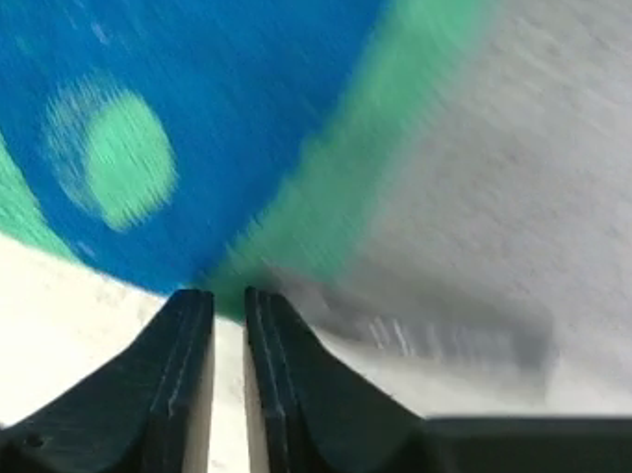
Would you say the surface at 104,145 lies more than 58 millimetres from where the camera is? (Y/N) Y
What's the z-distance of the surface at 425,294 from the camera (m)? roughly 0.157 metres
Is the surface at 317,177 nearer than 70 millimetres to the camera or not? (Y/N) N
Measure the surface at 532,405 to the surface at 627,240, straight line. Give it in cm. roughly 4.8 centimetres
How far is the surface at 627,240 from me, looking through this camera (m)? roughly 0.140 metres
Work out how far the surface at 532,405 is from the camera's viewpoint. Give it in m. roughly 0.170 metres
